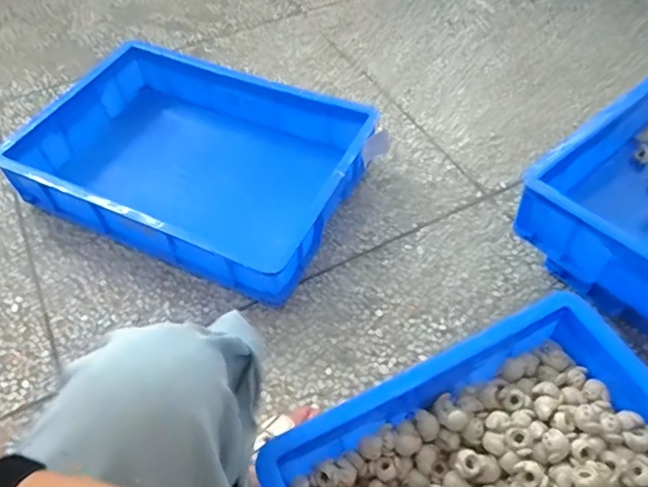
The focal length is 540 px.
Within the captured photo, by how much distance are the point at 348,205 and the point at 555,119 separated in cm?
50.1

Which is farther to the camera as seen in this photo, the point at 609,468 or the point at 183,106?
the point at 183,106

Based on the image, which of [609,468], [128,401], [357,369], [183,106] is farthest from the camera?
[183,106]

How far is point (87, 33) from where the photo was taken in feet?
4.478

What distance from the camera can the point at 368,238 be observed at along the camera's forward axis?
3.201 feet

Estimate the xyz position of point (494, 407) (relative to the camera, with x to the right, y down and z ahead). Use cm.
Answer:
(18.7, 17.9, 59.7)

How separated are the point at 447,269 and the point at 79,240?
0.661 metres

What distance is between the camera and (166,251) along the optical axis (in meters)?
0.941

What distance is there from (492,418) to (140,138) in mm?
849

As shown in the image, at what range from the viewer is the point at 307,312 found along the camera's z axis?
90.2cm

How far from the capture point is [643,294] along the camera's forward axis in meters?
0.694

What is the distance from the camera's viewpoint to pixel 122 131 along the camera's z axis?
1.091 meters

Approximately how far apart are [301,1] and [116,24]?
0.487 metres

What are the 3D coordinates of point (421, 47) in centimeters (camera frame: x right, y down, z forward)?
(23.4, -47.2, 129.5)

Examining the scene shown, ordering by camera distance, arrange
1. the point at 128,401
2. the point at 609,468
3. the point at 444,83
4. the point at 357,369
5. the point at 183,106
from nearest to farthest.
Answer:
the point at 128,401
the point at 609,468
the point at 357,369
the point at 183,106
the point at 444,83

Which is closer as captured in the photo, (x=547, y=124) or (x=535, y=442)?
(x=535, y=442)

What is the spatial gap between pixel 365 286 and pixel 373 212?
6.36 inches

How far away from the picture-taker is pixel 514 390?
0.598 metres

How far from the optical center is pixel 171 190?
3.590ft

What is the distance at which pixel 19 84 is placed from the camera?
50.12 inches

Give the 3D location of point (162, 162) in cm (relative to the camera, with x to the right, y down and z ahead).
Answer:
(-32.6, -16.4, 109.4)

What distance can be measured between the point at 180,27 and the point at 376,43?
19.92 inches

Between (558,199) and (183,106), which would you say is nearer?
(558,199)
